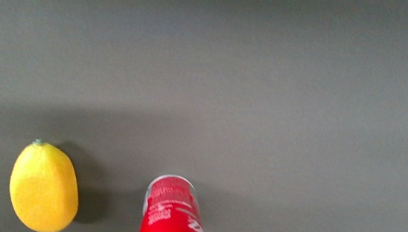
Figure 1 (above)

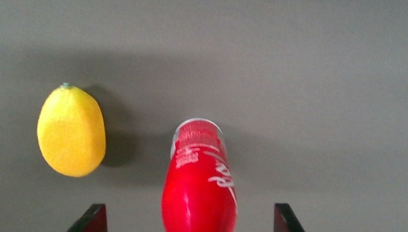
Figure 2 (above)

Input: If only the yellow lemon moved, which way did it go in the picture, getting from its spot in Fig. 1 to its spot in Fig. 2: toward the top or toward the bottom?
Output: toward the top
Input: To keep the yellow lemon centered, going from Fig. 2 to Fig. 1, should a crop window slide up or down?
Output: down
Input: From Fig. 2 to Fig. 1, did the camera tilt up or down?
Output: up
